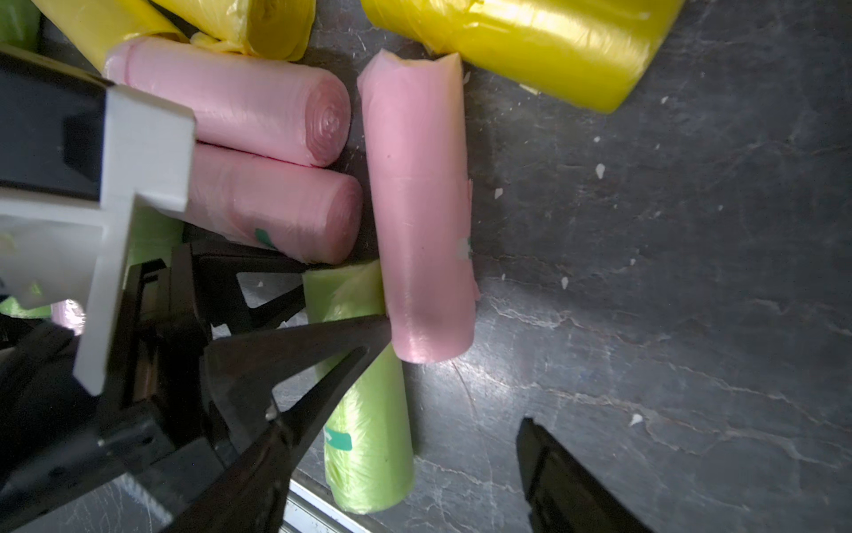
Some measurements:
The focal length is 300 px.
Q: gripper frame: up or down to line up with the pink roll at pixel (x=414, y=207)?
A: up
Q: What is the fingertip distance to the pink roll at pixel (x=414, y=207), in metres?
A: 0.090 m
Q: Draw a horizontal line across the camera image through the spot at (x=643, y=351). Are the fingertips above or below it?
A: below
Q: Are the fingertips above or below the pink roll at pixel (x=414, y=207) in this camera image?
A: below
